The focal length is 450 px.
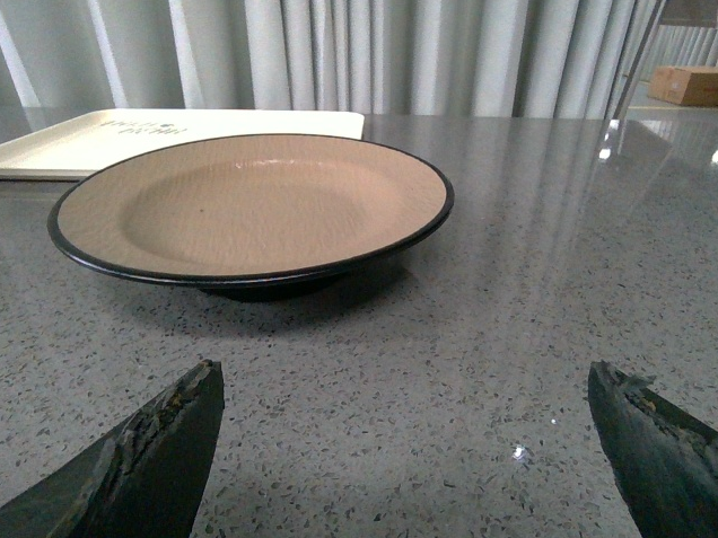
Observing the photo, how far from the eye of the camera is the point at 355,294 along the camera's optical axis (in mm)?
254

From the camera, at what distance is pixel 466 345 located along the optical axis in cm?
21.6

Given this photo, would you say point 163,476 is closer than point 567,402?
Yes

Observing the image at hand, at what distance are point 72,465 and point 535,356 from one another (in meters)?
0.190

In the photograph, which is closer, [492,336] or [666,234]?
[492,336]

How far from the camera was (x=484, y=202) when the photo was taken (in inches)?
15.03

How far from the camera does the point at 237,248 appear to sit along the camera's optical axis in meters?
0.271

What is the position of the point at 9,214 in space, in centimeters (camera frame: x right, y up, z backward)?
(-27.8, 4.3, -35.5)

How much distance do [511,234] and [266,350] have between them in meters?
0.204

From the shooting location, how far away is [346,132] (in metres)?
0.569

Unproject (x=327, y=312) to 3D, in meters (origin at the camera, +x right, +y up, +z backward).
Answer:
(-0.017, -0.023, -0.240)

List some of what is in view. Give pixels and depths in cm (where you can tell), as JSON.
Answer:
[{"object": "plate", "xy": [252, 205], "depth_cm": 31.5}, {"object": "brown cardboard box", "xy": [689, 84]}, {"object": "tray", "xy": [66, 138], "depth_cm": 54.5}]

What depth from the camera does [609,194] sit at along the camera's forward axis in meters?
0.403

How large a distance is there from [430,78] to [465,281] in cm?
50.4

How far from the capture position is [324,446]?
6.49 inches

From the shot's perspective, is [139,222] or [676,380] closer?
[676,380]

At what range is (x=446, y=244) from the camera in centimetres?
31.1

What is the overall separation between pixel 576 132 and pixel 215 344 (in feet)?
1.942
